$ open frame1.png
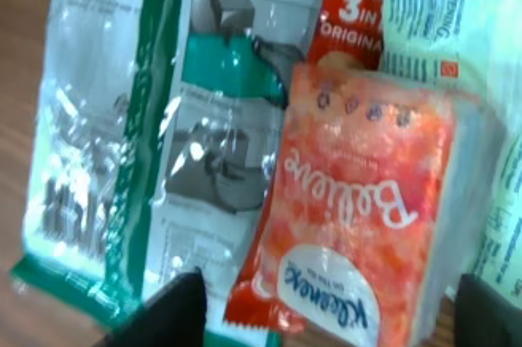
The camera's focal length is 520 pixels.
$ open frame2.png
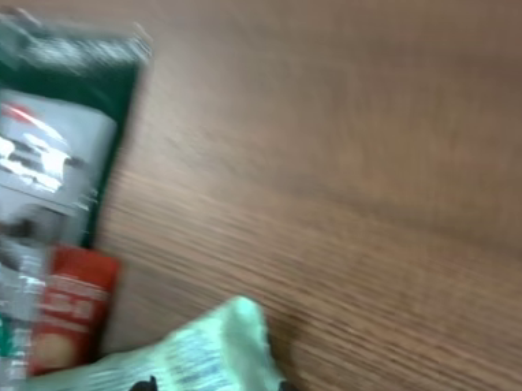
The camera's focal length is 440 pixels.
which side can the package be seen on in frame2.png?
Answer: left
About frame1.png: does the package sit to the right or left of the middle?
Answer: right
